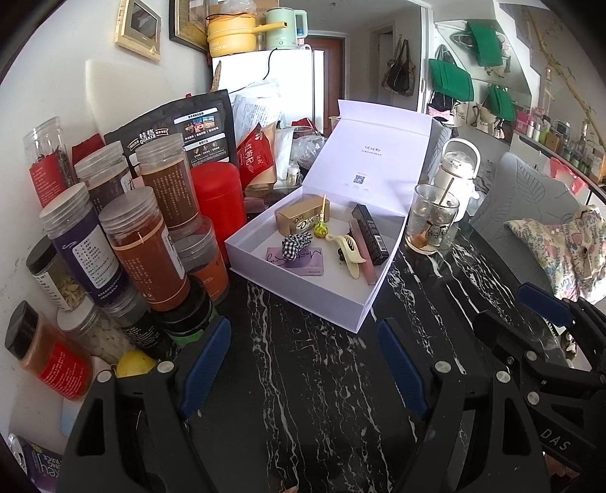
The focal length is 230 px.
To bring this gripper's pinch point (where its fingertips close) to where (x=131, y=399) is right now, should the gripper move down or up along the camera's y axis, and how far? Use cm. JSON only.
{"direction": "down", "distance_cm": 1.8}

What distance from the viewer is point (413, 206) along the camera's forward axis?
36.3 cm

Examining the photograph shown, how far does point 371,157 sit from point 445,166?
17.6 cm

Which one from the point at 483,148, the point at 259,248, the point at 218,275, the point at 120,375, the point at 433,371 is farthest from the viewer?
the point at 483,148

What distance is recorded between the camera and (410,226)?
1.274 ft

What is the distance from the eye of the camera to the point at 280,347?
0.271 m

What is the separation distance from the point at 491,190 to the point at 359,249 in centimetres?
56.9

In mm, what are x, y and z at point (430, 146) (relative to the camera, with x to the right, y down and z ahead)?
(424, -363, 617)

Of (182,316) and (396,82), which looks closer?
(182,316)

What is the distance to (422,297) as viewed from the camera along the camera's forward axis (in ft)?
1.057

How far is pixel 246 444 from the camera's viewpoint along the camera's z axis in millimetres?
179

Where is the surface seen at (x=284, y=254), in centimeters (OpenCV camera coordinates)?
(-2.5, -0.3, 33.5)

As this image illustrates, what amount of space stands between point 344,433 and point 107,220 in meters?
0.301

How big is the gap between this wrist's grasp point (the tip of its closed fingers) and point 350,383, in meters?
0.160

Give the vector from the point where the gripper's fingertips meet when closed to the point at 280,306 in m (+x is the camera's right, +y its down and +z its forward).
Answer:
(-0.029, 0.035, 0.188)

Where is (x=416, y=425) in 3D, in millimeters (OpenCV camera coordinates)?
(127, 188, 184)

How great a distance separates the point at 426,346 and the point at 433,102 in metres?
2.124

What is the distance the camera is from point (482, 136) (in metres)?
1.535

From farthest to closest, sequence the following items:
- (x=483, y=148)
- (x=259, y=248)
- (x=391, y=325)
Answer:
(x=483, y=148) > (x=259, y=248) > (x=391, y=325)

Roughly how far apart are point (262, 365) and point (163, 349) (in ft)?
0.447

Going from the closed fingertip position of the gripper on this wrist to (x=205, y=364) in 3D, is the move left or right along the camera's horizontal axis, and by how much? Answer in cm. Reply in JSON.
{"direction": "left", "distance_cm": 3.9}

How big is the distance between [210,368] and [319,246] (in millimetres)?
335

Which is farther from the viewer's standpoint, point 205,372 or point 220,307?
point 220,307

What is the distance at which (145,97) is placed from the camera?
0.354m

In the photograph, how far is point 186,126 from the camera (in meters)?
0.320

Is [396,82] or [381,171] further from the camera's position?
[396,82]

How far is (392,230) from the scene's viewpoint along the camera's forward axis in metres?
0.414
